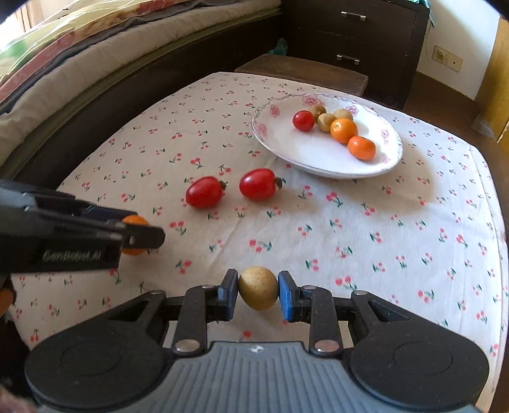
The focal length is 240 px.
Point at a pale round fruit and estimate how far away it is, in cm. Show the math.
Position in the image: (258, 288)
Opposite edges: (258, 266), (258, 310)
Span in the image = 310 - 266 = 44 px
Real span: about 2.6 cm
Depth = focal length * real span / span in the image = 240 * 2.6 / 44 = 14.2 cm
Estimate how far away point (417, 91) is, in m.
0.921
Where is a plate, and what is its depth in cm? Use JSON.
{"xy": [311, 151], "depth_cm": 26.6}
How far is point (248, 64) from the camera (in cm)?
46.8
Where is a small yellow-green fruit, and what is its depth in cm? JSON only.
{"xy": [340, 113], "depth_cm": 27.9}
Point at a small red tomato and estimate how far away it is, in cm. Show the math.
Position in the image: (205, 192)
Opposite edges: (197, 208), (212, 176)
Span in the image = sqrt((212 - 197)^2 + (208 - 176)^2) = 35 px
Real span: about 3.3 cm
Depth = focal length * real span / span in the image = 240 * 3.3 / 35 = 22.6 cm
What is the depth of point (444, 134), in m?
0.297
